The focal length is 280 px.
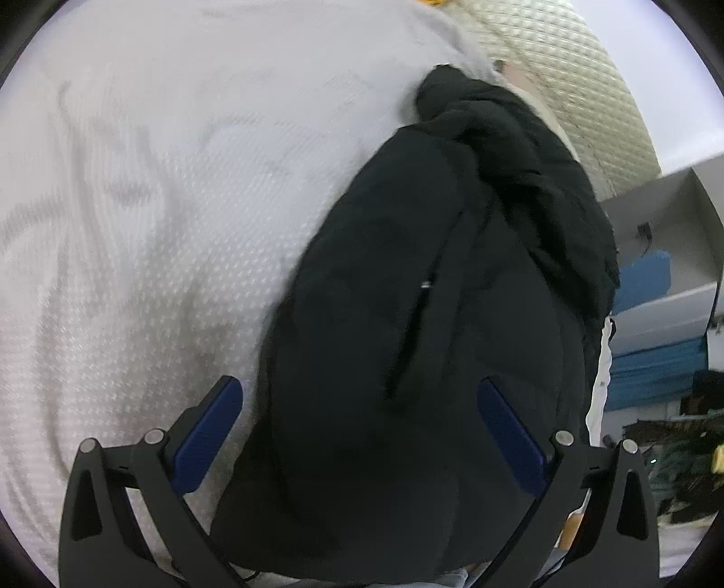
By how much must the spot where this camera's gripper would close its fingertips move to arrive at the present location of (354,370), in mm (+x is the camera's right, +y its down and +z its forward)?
(-2, 1, 3)

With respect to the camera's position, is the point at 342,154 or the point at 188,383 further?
the point at 342,154

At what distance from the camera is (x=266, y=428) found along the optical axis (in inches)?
5.60

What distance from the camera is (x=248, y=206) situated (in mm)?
162

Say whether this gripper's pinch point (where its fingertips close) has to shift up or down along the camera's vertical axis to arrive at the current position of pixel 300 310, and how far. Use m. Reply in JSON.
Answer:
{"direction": "up", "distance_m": 0.028}

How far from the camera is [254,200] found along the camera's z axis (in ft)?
0.541

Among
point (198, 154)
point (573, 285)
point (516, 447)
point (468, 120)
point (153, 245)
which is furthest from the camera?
point (573, 285)

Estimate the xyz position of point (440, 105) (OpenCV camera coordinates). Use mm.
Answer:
(92, -214, 248)

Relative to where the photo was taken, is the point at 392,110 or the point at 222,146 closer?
the point at 222,146

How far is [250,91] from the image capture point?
0.171 meters

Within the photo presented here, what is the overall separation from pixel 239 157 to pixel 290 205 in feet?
0.170

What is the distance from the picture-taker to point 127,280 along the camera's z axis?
114 mm

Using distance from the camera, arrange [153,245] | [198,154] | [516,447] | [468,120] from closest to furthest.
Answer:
[516,447]
[153,245]
[198,154]
[468,120]

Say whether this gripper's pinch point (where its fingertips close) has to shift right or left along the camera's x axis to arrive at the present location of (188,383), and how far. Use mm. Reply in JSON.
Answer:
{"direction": "left", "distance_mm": 95}

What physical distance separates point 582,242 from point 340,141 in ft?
0.939

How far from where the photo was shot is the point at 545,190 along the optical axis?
0.709ft

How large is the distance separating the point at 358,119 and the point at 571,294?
31.4 cm

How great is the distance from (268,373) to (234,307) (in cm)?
4.3

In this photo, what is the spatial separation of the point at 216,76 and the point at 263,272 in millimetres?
181

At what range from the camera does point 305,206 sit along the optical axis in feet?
0.599

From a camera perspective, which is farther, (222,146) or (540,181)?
(540,181)

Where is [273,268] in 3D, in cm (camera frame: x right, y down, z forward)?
(-5.1, -1.7, 16.4)

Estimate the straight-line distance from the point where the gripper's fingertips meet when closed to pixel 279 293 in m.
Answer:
0.068

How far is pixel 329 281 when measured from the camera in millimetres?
146

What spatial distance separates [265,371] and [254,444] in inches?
1.78

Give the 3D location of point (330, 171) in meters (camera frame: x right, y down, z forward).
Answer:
(-0.021, -0.098, 0.201)

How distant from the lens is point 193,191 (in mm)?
141
